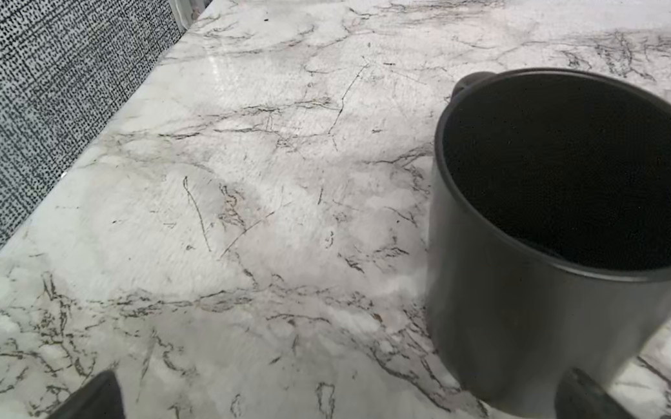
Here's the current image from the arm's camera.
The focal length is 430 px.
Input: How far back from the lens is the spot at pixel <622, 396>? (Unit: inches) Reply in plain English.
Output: The estimated depth of the spot at pixel <622, 396> from the camera is 6.8in.
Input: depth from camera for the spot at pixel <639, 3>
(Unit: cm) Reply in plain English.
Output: From the viewpoint of this photo, the spot at pixel <639, 3> is 34.7cm away.
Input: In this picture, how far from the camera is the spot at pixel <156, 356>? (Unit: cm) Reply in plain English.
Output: The spot at pixel <156, 356> is at a depth of 20.0cm.
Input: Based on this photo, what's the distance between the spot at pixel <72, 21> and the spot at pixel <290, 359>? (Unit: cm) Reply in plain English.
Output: In the real scene, the spot at pixel <72, 21> and the spot at pixel <290, 359> are separated by 31.2cm, point to point.
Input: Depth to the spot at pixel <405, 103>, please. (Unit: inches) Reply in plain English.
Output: The spot at pixel <405, 103> appears at a camera distance of 11.2in.
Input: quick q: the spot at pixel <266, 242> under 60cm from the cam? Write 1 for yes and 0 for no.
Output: 1
